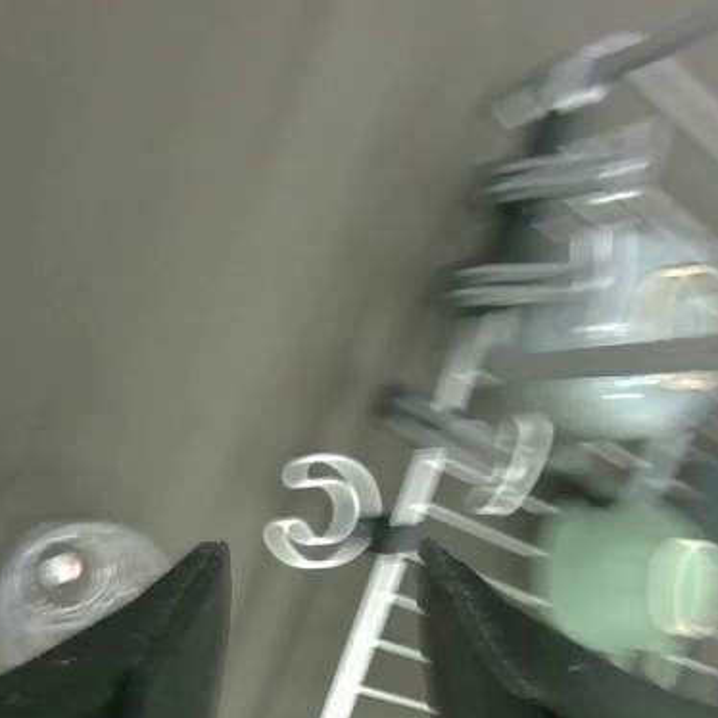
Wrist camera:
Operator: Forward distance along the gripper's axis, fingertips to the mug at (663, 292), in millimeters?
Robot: about 165 millimeters
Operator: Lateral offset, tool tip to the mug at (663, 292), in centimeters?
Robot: right 13.7 centimeters
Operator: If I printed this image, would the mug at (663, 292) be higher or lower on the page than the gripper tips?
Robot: higher
